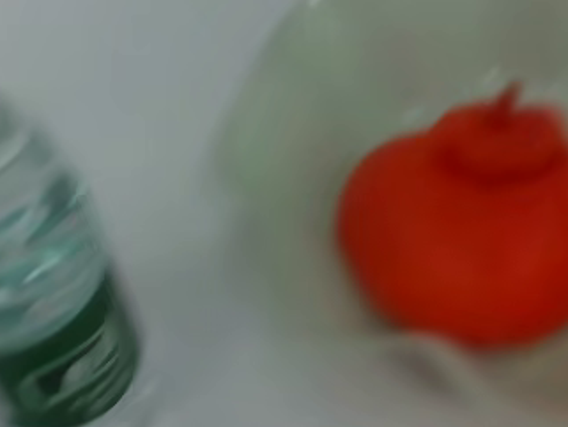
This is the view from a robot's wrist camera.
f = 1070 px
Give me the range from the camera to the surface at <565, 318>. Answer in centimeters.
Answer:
35 cm
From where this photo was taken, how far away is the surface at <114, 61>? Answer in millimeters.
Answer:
480 mm
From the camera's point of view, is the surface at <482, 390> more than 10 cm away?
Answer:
yes
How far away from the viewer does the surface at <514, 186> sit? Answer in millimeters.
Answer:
343 mm
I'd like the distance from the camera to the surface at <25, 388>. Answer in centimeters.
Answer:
31 cm
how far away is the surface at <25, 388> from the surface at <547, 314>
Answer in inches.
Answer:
6 in
